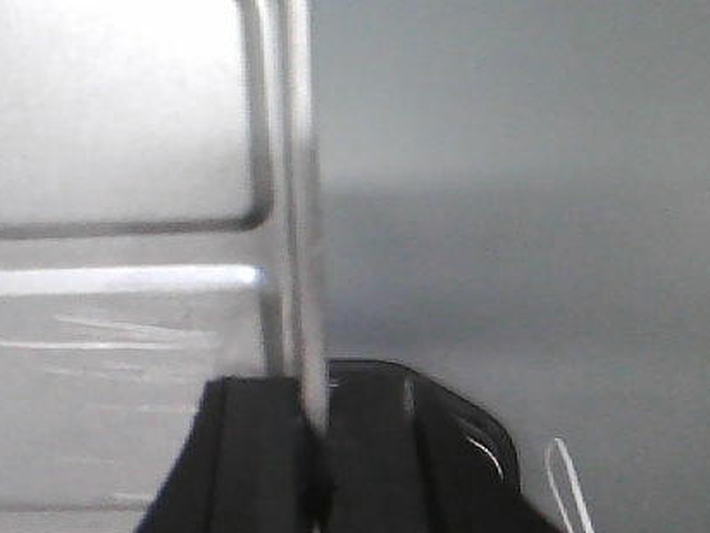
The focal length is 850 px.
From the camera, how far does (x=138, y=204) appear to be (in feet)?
0.45

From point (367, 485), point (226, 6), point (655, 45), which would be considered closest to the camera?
point (367, 485)

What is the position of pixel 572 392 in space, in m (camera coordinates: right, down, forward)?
(0.240, 0.138, 0.972)

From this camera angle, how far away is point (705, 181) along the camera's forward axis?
37.53 inches

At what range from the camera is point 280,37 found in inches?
4.42

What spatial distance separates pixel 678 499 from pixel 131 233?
0.97 m

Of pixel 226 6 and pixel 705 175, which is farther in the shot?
pixel 705 175

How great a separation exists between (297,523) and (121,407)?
0.08 m

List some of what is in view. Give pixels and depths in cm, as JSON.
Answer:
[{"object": "tray", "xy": [14, 166], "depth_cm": 14.4}]

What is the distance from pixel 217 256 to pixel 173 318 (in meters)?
0.02

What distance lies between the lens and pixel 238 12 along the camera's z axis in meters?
0.11

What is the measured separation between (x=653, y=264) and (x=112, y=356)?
2.917 feet

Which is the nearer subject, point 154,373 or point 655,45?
point 154,373

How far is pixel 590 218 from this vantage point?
37.40 inches

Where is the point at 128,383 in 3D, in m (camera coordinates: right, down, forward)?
(-0.040, 0.021, 0.151)

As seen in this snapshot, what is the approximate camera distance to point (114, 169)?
135mm

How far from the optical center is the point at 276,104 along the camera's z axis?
4.53 inches

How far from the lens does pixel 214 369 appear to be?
0.14 meters
